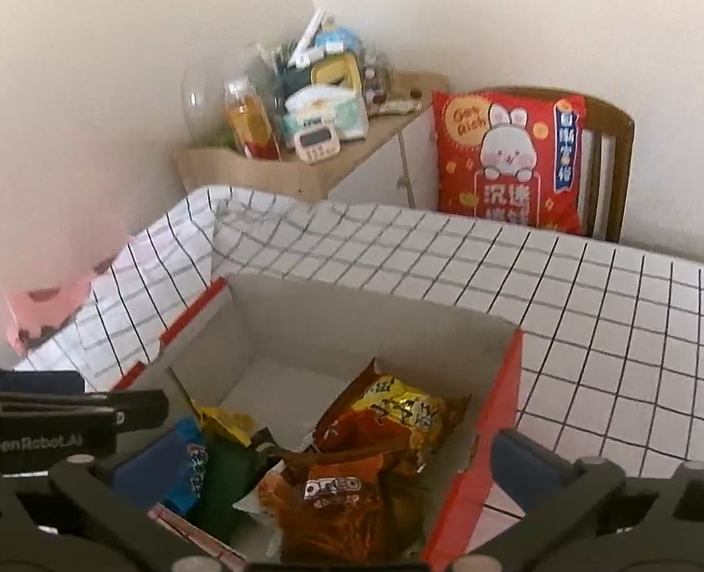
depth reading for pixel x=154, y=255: 682 millimeters
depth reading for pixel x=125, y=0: 697 millimeters
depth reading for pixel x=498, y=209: 1049 millimeters
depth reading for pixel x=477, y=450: 254 millimeters
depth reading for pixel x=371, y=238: 641 millimeters
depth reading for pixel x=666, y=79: 819 millimeters
